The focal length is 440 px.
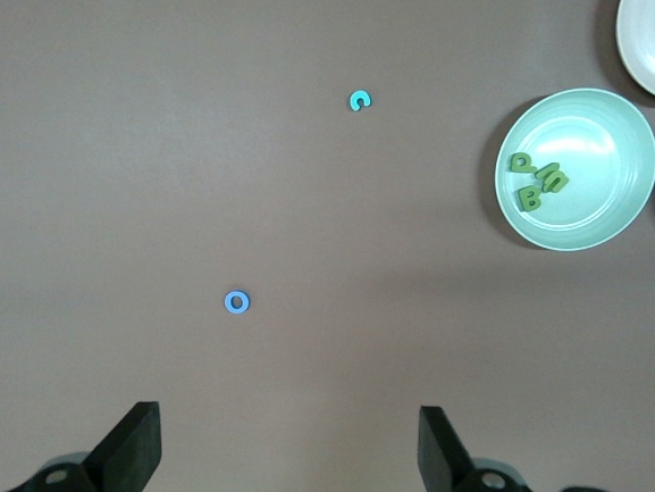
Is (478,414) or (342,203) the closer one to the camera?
(342,203)

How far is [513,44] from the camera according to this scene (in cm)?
54.8

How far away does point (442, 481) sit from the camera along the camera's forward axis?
12.0cm

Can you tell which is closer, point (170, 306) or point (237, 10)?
point (237, 10)

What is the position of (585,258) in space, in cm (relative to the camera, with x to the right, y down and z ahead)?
(34.5, 1.7, 59.4)

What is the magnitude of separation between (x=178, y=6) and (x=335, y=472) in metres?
0.672

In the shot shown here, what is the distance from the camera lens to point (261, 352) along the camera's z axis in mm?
619

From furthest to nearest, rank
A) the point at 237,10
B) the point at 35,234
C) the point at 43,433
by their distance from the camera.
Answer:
the point at 43,433 → the point at 35,234 → the point at 237,10

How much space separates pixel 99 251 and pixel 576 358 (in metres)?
0.681

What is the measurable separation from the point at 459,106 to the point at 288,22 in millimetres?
235

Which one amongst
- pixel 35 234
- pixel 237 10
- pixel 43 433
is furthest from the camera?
pixel 43 433

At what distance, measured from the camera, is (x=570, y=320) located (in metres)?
0.608

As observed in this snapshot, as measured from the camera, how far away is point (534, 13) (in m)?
0.542

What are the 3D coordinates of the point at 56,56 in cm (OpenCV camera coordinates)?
(-34.3, -23.9, 55.2)

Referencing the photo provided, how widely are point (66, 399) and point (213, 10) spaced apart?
581mm

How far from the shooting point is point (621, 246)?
590 millimetres

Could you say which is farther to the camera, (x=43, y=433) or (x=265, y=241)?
(x=43, y=433)

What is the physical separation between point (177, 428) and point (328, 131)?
0.482m

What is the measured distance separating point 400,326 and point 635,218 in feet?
1.113

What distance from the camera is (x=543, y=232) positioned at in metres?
0.574

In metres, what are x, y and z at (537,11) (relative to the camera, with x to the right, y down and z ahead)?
(0.253, -0.282, 0.541)

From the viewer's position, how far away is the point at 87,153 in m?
0.573

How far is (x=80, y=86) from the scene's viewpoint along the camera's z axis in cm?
55.8
